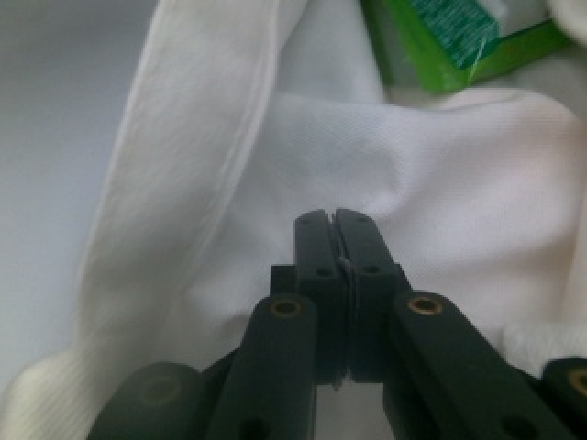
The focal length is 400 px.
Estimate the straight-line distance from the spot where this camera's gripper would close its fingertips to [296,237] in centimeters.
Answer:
2.3

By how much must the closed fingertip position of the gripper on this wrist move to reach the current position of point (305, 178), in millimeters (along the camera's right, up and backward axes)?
(-5, 19, -12)

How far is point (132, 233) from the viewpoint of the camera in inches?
3.49

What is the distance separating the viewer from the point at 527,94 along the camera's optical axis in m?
0.127

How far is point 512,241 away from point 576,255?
0.014 meters

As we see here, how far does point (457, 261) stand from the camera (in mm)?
102

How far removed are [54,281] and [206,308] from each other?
72 mm

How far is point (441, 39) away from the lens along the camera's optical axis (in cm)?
14.8

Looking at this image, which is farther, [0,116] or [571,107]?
[0,116]

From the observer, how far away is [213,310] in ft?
0.350

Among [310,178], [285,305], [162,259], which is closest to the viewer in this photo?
[285,305]

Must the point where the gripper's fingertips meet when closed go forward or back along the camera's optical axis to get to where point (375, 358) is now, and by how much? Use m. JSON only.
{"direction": "back", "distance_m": 0.035}

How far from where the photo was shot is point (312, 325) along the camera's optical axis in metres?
0.066

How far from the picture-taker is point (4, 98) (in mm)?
182

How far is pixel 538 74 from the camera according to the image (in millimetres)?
146

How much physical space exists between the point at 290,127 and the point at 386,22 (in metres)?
0.077

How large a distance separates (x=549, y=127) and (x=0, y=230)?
0.650ft

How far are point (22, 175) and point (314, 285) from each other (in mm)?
148

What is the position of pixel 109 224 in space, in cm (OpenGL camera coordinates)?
(-4.0, -0.1, -8.6)

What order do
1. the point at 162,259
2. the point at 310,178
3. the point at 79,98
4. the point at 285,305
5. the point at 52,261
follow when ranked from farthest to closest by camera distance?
the point at 79,98, the point at 52,261, the point at 310,178, the point at 162,259, the point at 285,305

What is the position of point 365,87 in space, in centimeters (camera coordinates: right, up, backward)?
(2.7, 4.9, -14.6)

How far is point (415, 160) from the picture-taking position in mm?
108

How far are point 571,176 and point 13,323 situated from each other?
7.17 inches

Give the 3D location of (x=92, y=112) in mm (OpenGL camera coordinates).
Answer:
(-87, 46, -172)

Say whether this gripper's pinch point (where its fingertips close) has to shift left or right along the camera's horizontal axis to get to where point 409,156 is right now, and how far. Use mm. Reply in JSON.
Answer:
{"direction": "right", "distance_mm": 23}

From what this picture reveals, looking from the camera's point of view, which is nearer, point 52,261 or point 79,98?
point 52,261

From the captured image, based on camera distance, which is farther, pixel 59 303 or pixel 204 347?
pixel 59 303
